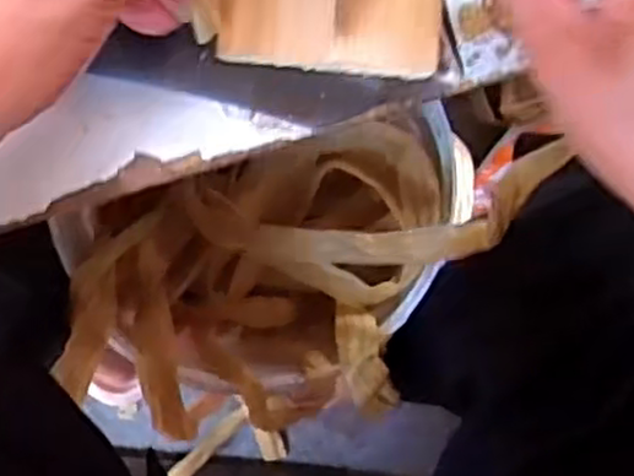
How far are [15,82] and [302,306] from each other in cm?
43.9

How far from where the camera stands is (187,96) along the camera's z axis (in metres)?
0.290

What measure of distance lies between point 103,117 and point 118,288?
0.260 m

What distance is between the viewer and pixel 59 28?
0.651ft

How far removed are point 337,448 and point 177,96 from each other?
58.2 centimetres

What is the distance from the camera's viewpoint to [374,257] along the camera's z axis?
1.717 feet

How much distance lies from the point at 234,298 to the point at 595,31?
36.7 cm

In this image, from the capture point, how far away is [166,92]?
0.289 metres

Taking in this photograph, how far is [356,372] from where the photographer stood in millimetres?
533

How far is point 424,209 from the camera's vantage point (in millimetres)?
566

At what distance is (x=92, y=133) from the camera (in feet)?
0.934

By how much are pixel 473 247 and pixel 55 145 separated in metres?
0.291

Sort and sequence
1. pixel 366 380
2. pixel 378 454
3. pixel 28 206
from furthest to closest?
pixel 378 454, pixel 366 380, pixel 28 206

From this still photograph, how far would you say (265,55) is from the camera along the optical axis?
288 millimetres

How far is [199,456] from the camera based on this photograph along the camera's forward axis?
30.25 inches

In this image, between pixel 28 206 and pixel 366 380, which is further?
pixel 366 380

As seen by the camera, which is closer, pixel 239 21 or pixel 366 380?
pixel 239 21

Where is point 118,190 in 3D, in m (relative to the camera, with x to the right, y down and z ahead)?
(-0.068, -0.016, 0.287)

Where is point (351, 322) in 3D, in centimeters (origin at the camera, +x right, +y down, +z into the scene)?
(1.8, 5.0, 54.4)

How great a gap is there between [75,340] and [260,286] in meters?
0.155

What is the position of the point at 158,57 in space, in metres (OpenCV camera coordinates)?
(-0.055, -0.063, 0.288)

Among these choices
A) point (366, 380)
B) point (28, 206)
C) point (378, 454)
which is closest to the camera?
point (28, 206)
